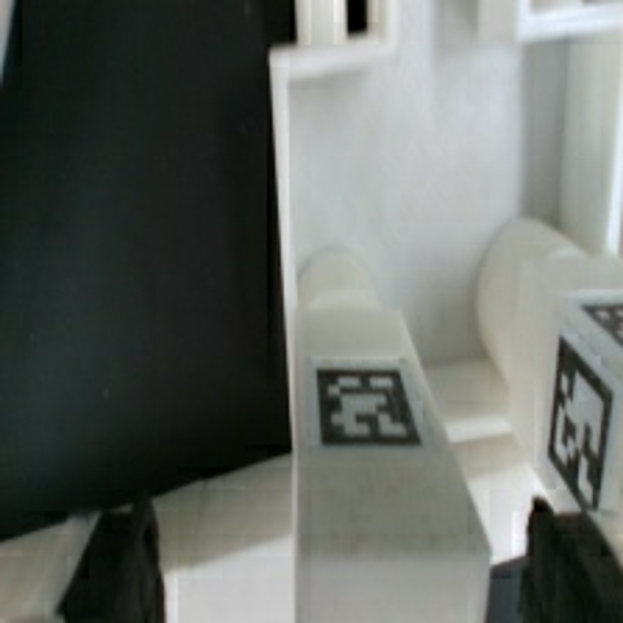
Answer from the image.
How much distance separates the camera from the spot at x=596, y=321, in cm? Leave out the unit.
11.4

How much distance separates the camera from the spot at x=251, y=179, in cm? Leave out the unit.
15.5

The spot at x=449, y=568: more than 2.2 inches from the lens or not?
Yes.

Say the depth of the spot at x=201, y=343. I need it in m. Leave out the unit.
0.165

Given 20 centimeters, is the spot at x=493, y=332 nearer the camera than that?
Yes.

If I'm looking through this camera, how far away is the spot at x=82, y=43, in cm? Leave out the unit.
14.3

